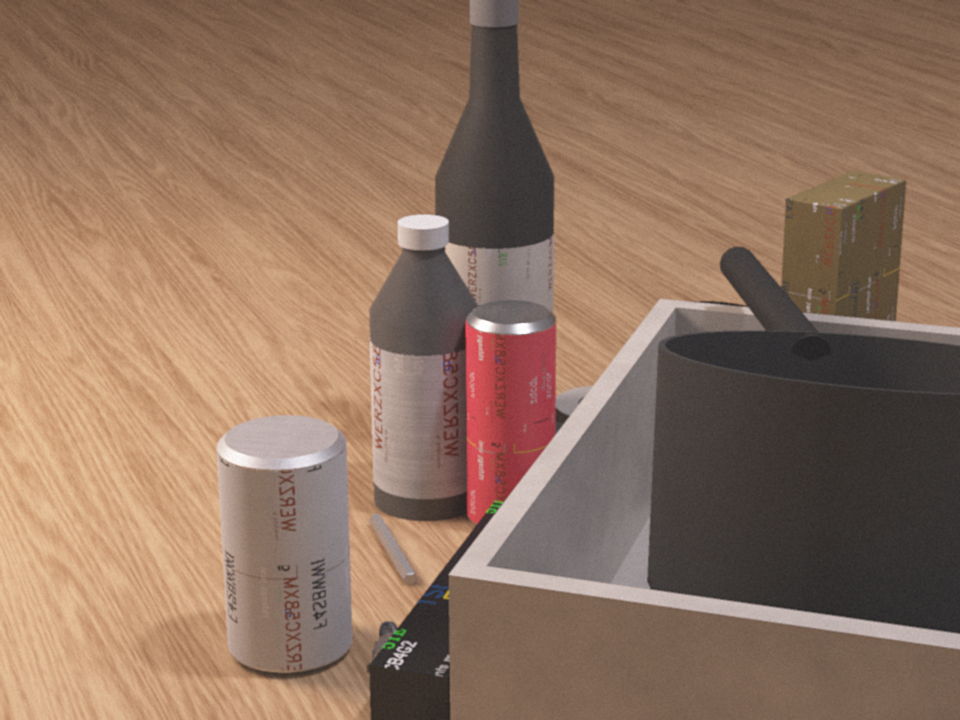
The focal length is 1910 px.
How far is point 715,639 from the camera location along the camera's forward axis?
2.630 ft

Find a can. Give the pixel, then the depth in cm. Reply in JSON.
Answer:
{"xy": [285, 543], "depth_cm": 96.0}

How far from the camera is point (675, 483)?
2.863 ft

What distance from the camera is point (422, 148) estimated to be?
80.88 inches

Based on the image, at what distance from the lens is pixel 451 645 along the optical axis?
2.769ft

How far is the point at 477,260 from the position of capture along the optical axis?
46.90 inches

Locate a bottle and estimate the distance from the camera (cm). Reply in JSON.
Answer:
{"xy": [420, 378], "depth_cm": 113.5}

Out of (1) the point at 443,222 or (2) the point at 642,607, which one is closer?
(2) the point at 642,607

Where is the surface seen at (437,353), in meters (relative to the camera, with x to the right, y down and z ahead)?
(-0.025, -0.004, 1.130)

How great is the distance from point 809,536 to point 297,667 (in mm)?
299

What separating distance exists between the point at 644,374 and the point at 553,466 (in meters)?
0.18

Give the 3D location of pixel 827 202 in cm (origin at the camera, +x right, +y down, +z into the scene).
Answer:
(21.3, -9.6, 117.0)

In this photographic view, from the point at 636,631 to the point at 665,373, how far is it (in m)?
0.13

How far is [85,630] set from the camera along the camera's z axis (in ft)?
3.40

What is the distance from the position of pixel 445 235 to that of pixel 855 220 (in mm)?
256

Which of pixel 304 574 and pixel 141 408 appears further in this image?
pixel 141 408

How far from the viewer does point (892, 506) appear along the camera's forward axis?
2.657ft

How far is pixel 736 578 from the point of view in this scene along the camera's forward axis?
84.1 centimetres

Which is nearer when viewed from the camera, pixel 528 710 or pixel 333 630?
pixel 528 710
